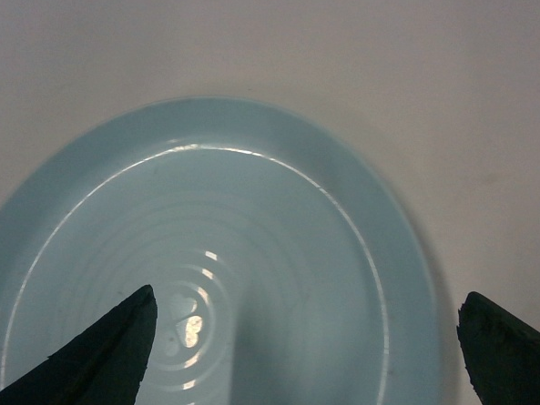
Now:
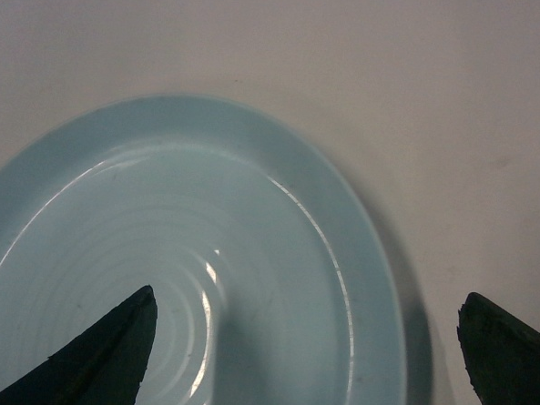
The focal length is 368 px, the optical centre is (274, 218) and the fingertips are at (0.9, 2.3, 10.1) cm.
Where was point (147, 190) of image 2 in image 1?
[180, 188]
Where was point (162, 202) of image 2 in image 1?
[195, 200]
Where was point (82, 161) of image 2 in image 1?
[116, 160]
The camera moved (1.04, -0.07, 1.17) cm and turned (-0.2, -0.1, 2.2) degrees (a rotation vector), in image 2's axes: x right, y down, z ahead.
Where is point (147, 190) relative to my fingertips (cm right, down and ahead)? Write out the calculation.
Match in image 1: (180, 188)
Lens distortion: small
With the camera's turn undone = (180, 188) rotated by (0.2, 0.1, -2.2) degrees = (180, 190)
Shift in x = 180 - 147 = 33 px
Pixels from centre = 180 - 274 = -94 px
Depth = (focal length · move right - pixels from centre · move ahead) / shift = (368 · 1.04 - (-94) · 1.17) / 33 = (382.72 - (-109.98)) / 33 = 492.7 / 33 = 14.9 cm
Right of the camera = (x - centre x) · depth / focal length = (147 - 274) · 14.9 / 368 = -5.1 cm
Down from the camera = (y - centre y) · depth / focal length = (190 - 218) · 14.9 / 368 = -1.1 cm
Offset = (right, down, depth) - fingertips = (-5.1, -1.1, 14.9) - (0.9, 2.3, 10.1) = (-6.0, -3.4, 4.8) cm
Between the fingers? no
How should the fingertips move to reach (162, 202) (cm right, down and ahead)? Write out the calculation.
Match in image 1: (195, 200)
Lens distortion: small
With the camera's turn undone = (195, 200) rotated by (0.2, 0.1, -2.2) degrees = (195, 202)
Shift in x = 195 - 162 = 33 px
Pixels from centre = 195 - 274 = -79 px
Depth = (focal length · move right - pixels from centre · move ahead) / shift = (368 · 1.04 - (-79) · 1.17) / 33 = (382.72 - (-92.43)) / 33 = 475.15 / 33 = 14.4 cm
Right of the camera = (x - centre x) · depth / focal length = (162 - 274) · 14.4 / 368 = -4.4 cm
Down from the camera = (y - centre y) · depth / focal length = (202 - 218) · 14.4 / 368 = -0.6 cm
Offset = (right, down, depth) - fingertips = (-4.4, -0.6, 14.4) - (0.9, 2.3, 10.1) = (-5.3, -2.9, 4.3) cm
Between the fingers? no
